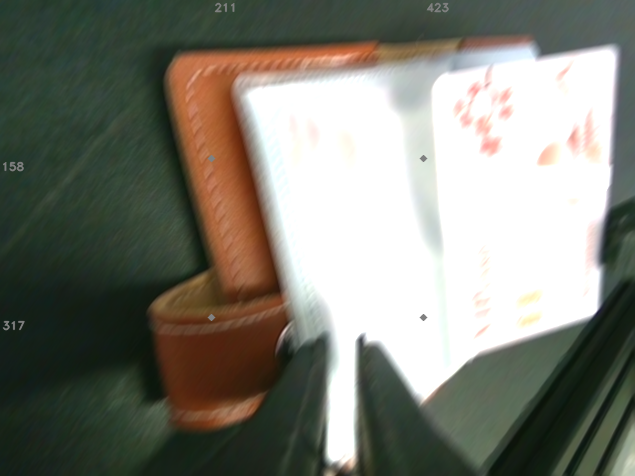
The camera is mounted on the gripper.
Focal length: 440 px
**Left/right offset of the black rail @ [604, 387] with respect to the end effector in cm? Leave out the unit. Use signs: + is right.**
+15.1

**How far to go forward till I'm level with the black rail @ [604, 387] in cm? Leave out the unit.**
11.0

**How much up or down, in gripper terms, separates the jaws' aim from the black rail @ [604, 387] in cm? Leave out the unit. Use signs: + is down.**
+12.6

